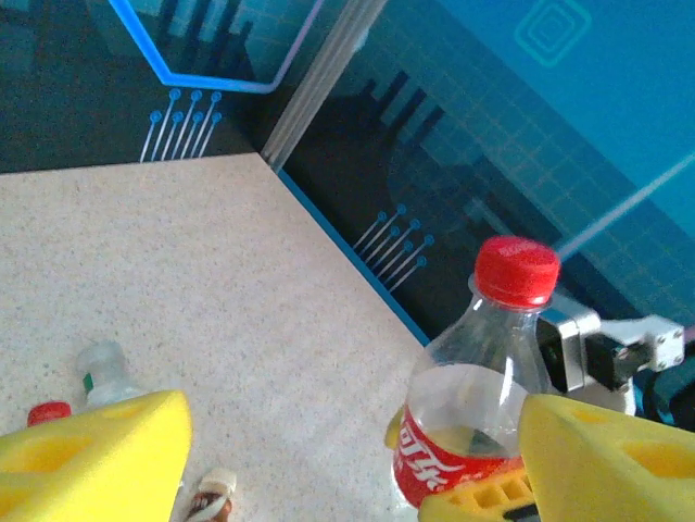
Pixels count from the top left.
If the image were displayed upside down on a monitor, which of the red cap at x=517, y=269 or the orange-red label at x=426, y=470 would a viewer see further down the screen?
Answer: the red cap
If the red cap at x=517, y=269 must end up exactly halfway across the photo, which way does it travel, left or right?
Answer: left
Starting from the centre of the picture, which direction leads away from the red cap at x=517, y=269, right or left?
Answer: left
